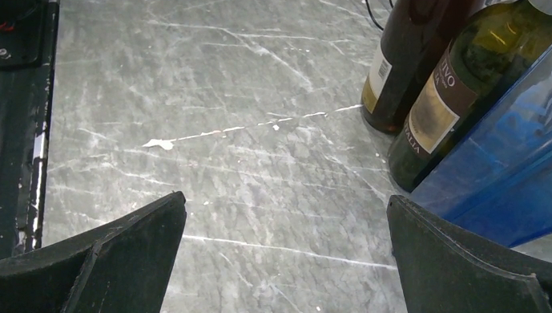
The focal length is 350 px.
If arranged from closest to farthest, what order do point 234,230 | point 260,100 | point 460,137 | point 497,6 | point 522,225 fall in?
point 522,225
point 497,6
point 460,137
point 234,230
point 260,100

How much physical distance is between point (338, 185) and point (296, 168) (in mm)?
50

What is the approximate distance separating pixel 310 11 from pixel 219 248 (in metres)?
0.354

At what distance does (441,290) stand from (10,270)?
0.329ft

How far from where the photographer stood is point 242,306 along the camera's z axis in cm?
32.5

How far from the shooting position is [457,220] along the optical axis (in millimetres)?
223

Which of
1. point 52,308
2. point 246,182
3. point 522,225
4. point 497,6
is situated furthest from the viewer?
point 246,182

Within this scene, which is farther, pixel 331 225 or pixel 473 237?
pixel 331 225

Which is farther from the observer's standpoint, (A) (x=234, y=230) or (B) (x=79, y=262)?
(A) (x=234, y=230)

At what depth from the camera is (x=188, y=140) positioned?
1.333 ft

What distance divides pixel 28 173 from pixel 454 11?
0.444 metres

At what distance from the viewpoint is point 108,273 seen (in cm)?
9.3

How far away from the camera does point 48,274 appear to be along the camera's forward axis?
0.237 feet

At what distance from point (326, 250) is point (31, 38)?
0.455 metres

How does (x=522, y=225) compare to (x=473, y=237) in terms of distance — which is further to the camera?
(x=522, y=225)

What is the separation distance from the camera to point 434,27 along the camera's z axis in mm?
278

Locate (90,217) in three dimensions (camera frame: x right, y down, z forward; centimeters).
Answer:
(-19.0, 6.2, 36.6)

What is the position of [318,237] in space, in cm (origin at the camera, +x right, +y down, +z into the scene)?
(4.4, 8.3, 35.3)

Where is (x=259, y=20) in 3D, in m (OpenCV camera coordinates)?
(-0.022, -0.192, 0.494)

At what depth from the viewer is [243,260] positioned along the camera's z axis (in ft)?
1.129

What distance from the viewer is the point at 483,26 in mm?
224

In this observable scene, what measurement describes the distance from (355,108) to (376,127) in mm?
38

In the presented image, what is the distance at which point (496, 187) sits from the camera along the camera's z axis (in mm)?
182
